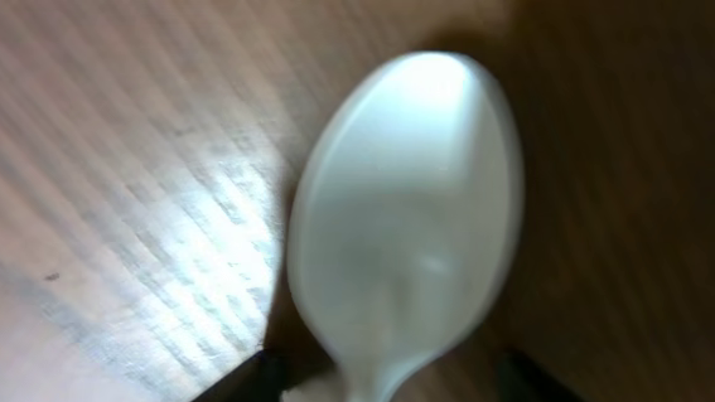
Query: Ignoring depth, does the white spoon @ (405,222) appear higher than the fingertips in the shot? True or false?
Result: true
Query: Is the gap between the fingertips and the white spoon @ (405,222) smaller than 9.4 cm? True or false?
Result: true
